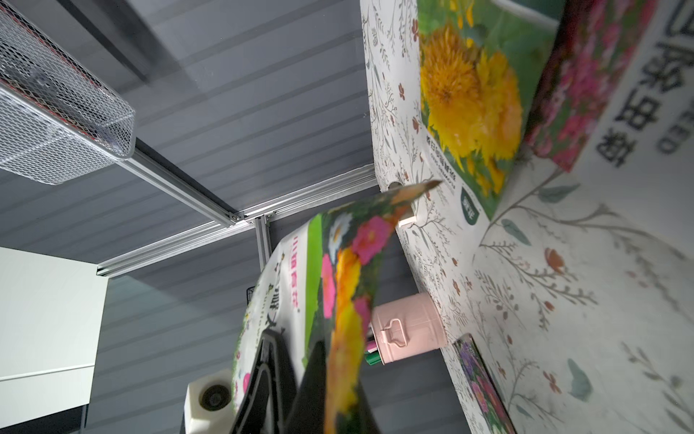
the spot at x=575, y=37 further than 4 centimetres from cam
yes
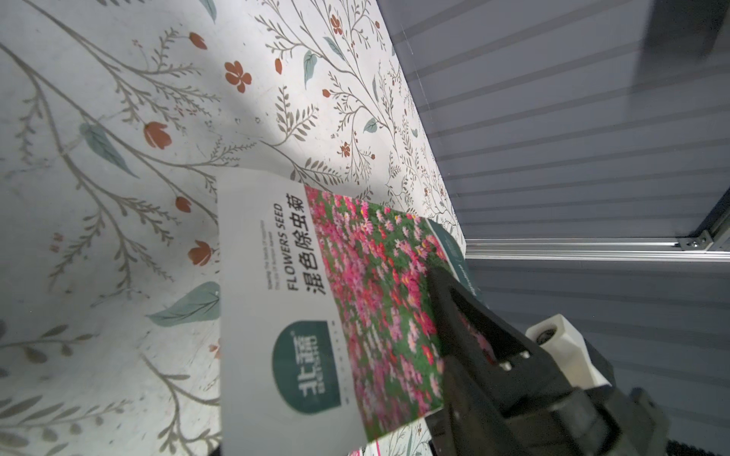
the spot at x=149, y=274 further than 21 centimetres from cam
no
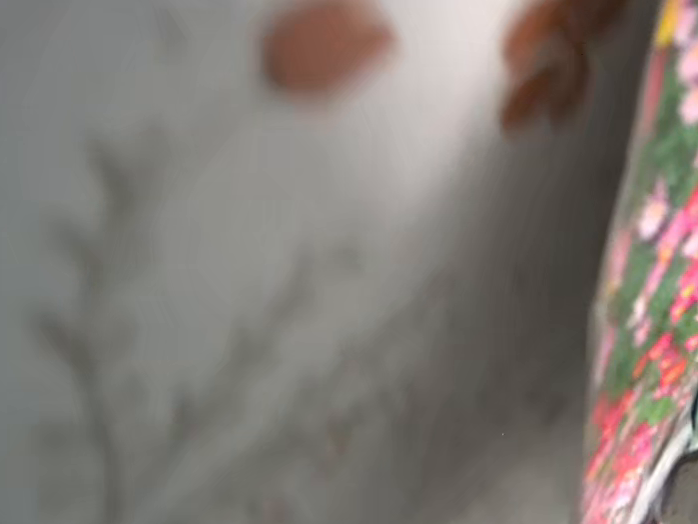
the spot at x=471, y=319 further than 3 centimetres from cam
yes
